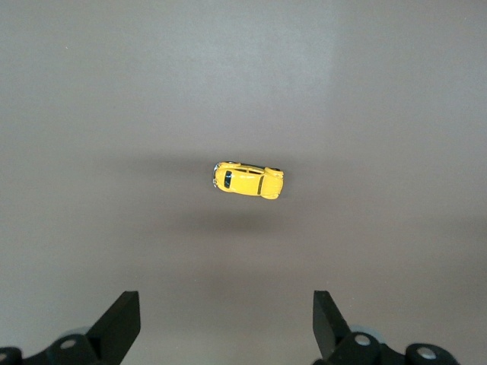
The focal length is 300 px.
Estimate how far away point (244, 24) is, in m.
0.41
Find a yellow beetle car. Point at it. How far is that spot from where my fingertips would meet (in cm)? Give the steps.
Where the fingertips would meet: at (227, 297), depth ≈ 16.4 cm
Yellow beetle car: at (246, 179), depth ≈ 43.9 cm
Forward = object depth - fingertip depth = 43.9 - 16.4 = 27.5 cm
Right of the fingertips ≈ 1.1 cm
Down from the fingertips ≈ -7.2 cm
Total distance = sqrt(forward^2 + right^2 + down^2) = sqrt(27.5^2 + 1.1^2 + (-7.2)^2) = 28.4 cm
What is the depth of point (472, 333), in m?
0.57
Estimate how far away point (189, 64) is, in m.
0.42
